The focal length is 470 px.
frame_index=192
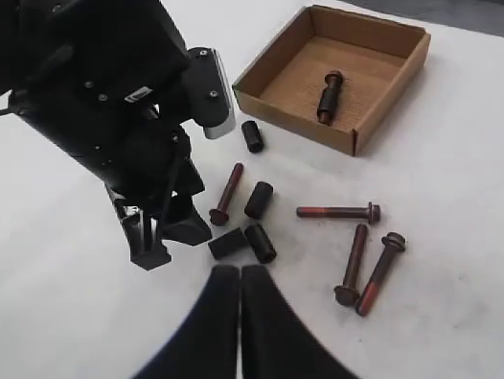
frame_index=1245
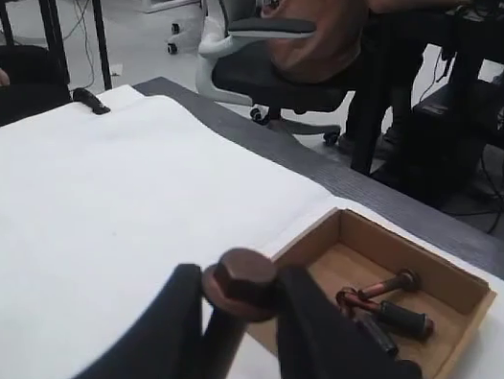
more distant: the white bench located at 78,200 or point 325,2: Point 325,2
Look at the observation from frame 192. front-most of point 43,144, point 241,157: Point 241,157
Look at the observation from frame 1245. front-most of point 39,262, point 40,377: Point 40,377
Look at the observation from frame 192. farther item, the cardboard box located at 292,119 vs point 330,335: The cardboard box located at 292,119
